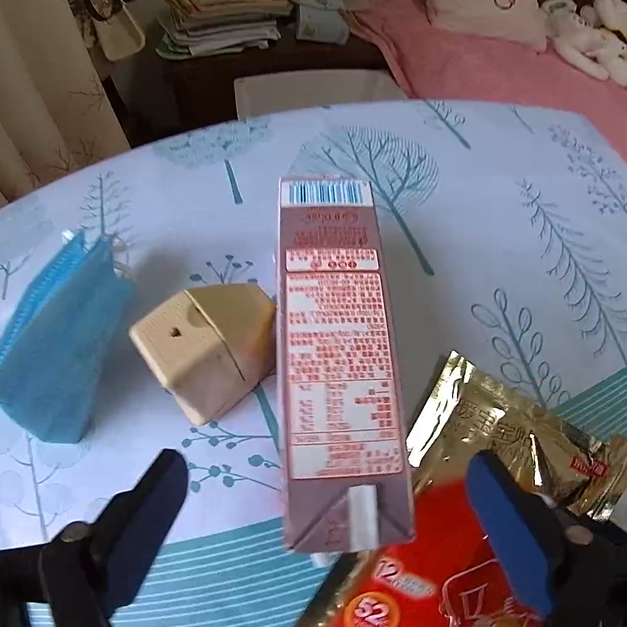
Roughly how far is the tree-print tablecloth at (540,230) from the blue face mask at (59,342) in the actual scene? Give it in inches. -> roughly 10.7 in
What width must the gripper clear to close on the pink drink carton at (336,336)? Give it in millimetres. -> Around 37 mm, I'd say.
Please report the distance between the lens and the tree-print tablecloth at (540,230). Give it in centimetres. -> Roughly 21.2 cm.
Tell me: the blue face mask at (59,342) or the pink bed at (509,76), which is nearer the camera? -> The nearer one is the blue face mask.
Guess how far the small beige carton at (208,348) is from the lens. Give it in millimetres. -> Close to 109 mm.
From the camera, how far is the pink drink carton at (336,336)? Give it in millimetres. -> That's 120 mm.
